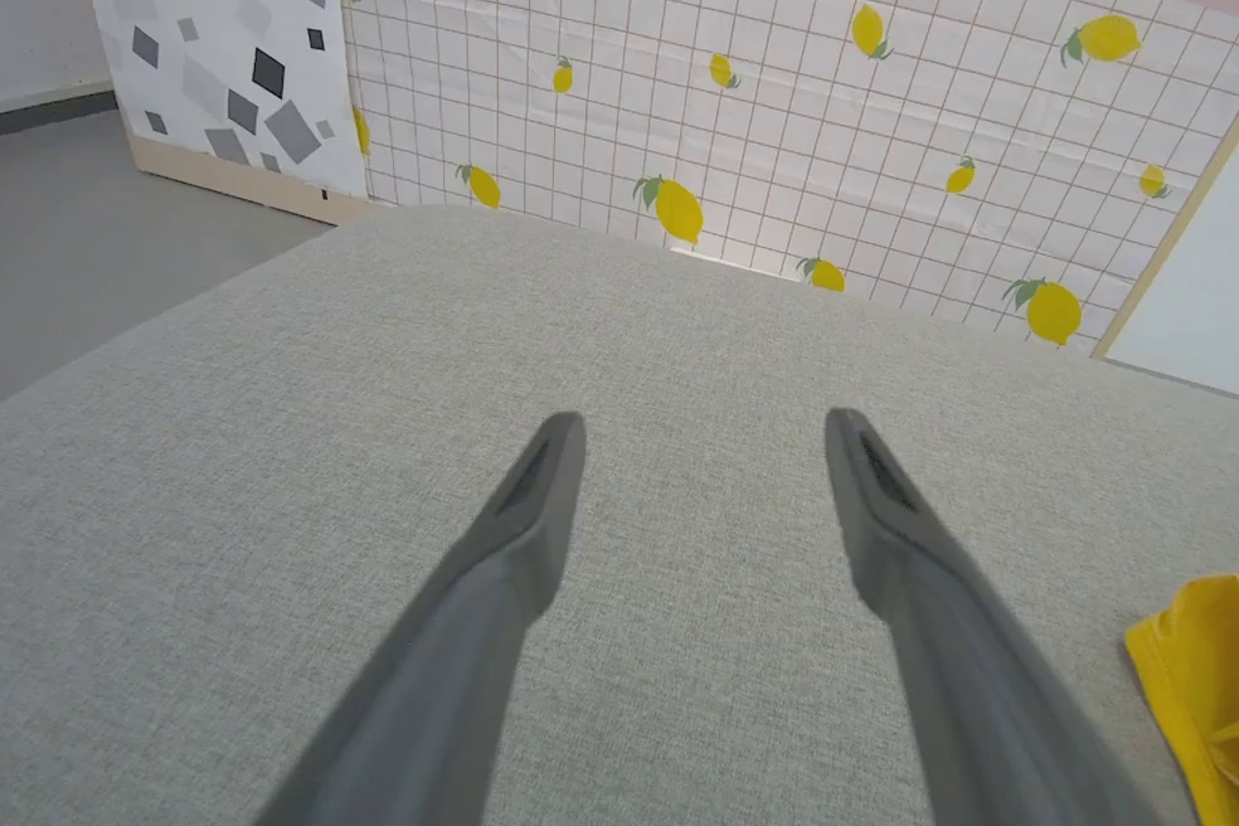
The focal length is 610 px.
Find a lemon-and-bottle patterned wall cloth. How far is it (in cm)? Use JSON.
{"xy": [917, 130], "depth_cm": 82.8}
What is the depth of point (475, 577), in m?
0.078
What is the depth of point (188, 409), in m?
0.264
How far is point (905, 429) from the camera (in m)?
0.317
